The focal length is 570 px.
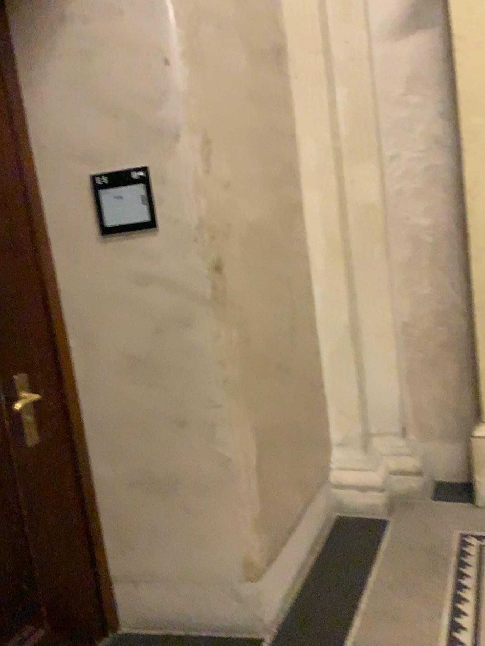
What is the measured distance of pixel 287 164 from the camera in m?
2.68

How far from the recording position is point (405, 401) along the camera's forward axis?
3105 mm

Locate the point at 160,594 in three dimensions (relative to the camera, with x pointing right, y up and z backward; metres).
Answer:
(-0.31, -1.03, -2.17)

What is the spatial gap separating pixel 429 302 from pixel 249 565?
65.2 inches

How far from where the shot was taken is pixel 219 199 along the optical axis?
2030 mm

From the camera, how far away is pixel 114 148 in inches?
75.3

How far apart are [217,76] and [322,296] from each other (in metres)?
1.18

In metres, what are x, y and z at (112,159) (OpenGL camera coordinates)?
(-0.44, 0.55, -1.92)

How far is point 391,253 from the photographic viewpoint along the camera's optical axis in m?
3.02

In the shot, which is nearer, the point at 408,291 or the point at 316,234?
the point at 316,234

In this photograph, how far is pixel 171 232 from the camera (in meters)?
1.92

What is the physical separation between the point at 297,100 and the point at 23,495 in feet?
6.78

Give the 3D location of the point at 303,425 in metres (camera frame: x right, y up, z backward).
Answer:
(0.29, -0.48, -2.70)

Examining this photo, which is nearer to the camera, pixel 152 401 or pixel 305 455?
pixel 152 401

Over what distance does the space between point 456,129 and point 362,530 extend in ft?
6.36

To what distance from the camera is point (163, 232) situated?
6.32 feet

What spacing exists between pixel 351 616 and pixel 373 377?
48.9 inches

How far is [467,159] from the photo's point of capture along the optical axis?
261 centimetres

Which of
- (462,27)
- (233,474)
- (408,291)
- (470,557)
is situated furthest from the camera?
(408,291)

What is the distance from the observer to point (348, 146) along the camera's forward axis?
287 centimetres

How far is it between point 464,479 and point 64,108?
8.37 feet

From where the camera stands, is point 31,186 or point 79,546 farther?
point 79,546

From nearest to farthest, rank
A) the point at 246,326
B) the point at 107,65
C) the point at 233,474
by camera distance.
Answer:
the point at 107,65
the point at 233,474
the point at 246,326
